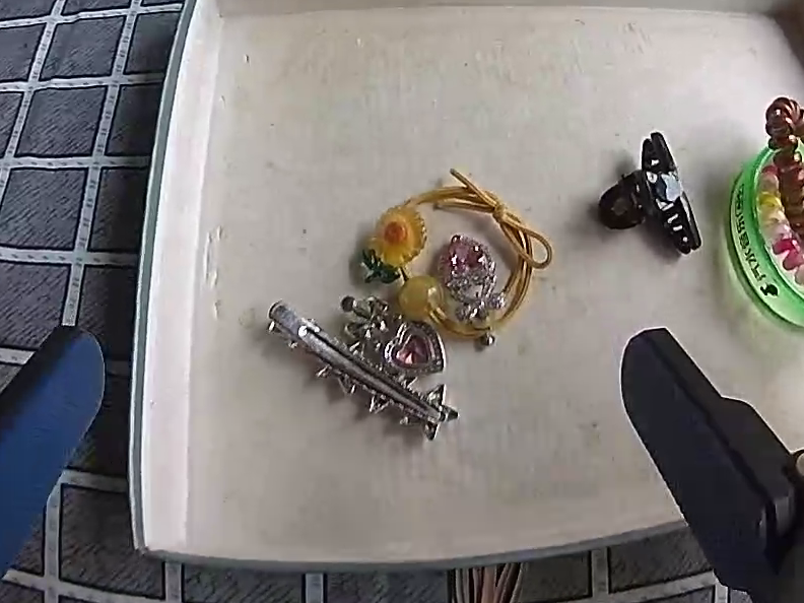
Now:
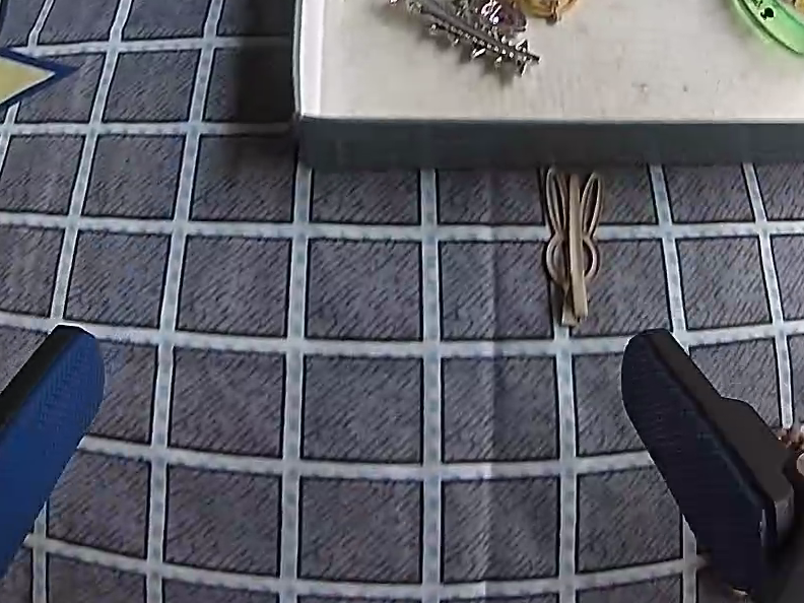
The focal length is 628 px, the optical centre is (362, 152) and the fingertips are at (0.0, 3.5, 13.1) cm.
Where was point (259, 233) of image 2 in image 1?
out of view
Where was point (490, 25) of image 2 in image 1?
[397, 368]
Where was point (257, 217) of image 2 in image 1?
[127, 589]
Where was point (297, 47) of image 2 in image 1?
[138, 426]
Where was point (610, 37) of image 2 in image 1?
[558, 356]
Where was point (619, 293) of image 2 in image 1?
out of view
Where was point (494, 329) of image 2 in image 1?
out of view
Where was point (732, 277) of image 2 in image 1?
out of view
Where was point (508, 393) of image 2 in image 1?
out of view
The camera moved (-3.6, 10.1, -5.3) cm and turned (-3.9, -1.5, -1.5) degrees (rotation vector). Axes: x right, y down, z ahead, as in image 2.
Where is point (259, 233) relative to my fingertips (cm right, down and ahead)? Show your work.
In image 1: out of view, so can't triangulate
Depth by eye ≈ 21.1 cm
Right of the camera = (x - centre x) × depth / focal length = (259 - 362) × 21.1 / 628 = -3.5 cm
Down from the camera = (y - centre y) × depth / focal length = (233 - 152) × 21.1 / 628 = 2.7 cm
From the fingertips = (right, down, depth) - fingertips = (-3.5, 2.7, 21.1) - (0.0, 3.5, 13.1) = (-3.5, -0.8, 8.0) cm
Between the fingers? no
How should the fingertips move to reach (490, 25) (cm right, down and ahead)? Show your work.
In image 1: (397, 368)
Lens distortion: small
Without the rotation = (397, 368) rotated by (3.9, 1.5, 1.5) degrees = (408, 323)
Disparity in y = 323 - 25 = 298 px
Pixels from centre = 323 - 152 = 171 px
Depth = (focal length × move down - pixels from centre × move ahead) / disparity = (628 × 10.1 - 171 × (-5.3)) / 298 = (6342.8 - (-906.3)) / 298 = 7249.1 / 298 = 24.3 cm
Right of the camera ≈ 5.1 cm
Down from the camera ≈ -5.0 cm
From the fingertips = (right, down, depth) - fingertips = (5.1, -5.0, 24.3) - (0.0, 3.5, 13.1) = (5.1, -8.5, 11.2) cm
Between the fingers? no
